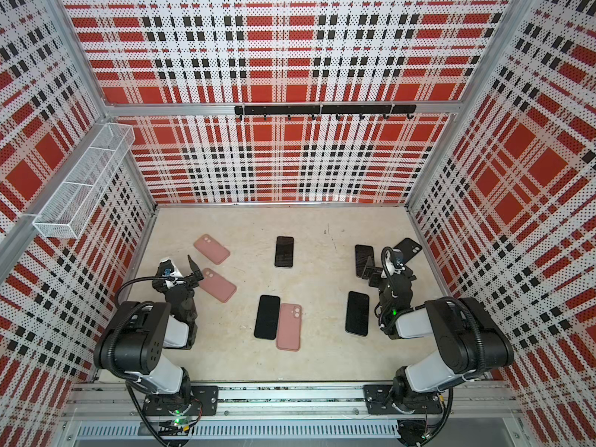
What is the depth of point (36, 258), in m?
0.66
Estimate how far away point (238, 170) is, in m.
1.15
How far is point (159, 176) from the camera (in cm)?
115.6
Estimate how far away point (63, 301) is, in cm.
74.6
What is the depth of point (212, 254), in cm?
108.0
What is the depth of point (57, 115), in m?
0.73
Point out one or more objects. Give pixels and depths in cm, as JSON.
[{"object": "black phone", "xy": [284, 248], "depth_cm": 107.7}, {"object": "white wire mesh basket", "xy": [71, 207], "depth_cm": 71.1}]
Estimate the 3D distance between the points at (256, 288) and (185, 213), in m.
0.51
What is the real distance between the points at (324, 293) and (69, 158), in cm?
88.0
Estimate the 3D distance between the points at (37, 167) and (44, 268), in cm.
25.1
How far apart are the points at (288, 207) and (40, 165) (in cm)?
86.8
